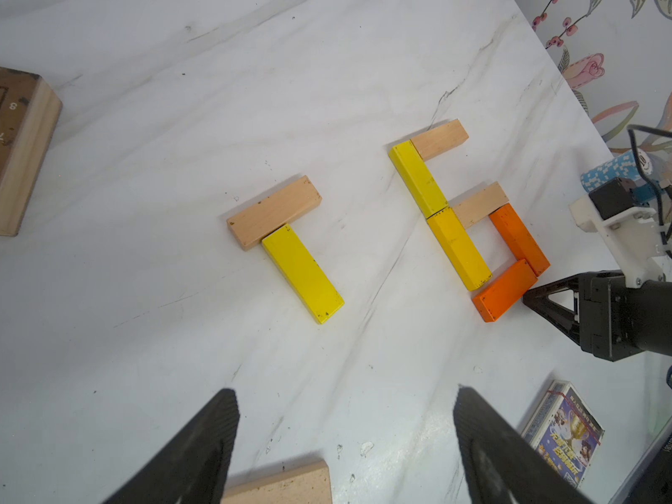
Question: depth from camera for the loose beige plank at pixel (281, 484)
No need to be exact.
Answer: about 8 inches

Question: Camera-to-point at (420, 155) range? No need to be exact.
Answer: about 13 inches

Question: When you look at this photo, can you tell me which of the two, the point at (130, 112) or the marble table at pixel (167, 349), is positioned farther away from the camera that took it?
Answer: the point at (130, 112)

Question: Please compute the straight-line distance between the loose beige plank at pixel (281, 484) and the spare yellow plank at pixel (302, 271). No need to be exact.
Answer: about 6 inches

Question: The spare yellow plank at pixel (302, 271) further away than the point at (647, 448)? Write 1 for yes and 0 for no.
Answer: 0

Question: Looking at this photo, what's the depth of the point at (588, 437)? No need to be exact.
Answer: about 11 inches

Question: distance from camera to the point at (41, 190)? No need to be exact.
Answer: about 9 inches

